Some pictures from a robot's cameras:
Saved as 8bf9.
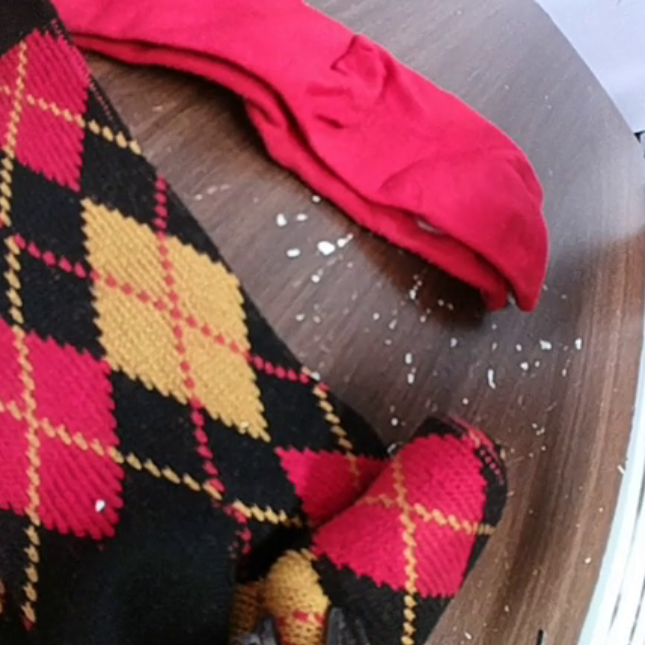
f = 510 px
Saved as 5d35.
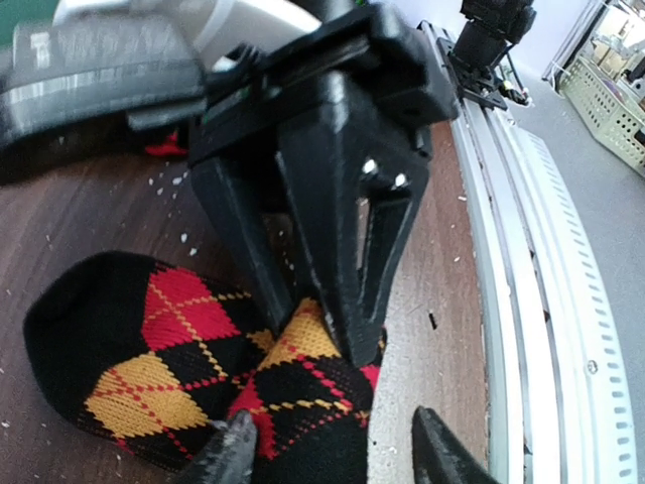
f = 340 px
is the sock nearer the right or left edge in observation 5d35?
Left.
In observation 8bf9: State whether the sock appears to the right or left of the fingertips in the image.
Left.
